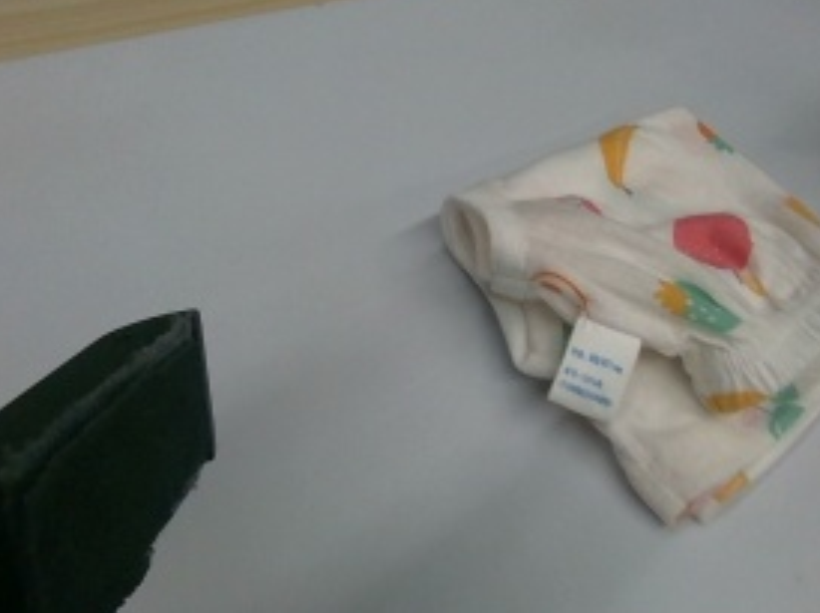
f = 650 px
Operator: To get the small care label to the horizontal middle of the wrist-camera image, which way does it need to be moved sideways?
Robot: left
Operator: Fingers open to 35 millimeters. Is the small care label too wide for them?
Robot: no
Operator: Ignoring horizontal offset, is the small care label down or up from the garment at pixel x=644, y=237 in the frame?
Robot: down
Operator: To be centred horizontally in the shot, must the garment at pixel x=644, y=237 move to the right or to the left?
Robot: left
